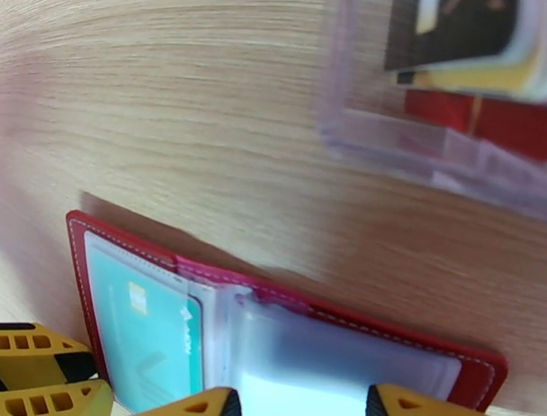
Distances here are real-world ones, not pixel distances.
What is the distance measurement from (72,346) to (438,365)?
0.167 metres

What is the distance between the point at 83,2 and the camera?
0.378 ft

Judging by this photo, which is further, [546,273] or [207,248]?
[207,248]

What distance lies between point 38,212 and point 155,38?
112mm

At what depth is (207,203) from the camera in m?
0.109

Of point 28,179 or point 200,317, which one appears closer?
point 200,317

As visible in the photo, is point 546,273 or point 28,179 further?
point 28,179

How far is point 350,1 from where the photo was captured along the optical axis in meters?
0.077

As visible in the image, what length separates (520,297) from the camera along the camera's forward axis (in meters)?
0.075

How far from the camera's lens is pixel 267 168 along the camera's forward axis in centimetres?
9.8

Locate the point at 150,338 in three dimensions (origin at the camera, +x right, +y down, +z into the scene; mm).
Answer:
(-44, 46, 123)

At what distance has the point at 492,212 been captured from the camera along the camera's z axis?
7.5 centimetres

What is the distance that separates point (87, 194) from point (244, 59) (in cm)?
8.4

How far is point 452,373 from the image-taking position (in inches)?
3.23

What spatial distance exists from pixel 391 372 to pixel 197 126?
85 millimetres

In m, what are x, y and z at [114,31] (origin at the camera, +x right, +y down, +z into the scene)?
(-0.055, -0.060, 0.110)

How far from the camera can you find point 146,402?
14.2 centimetres

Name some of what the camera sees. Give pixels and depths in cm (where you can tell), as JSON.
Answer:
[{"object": "clear plastic rack", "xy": [467, 156]}, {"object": "pale sleeve page", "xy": [305, 382], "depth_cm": 10.1}]
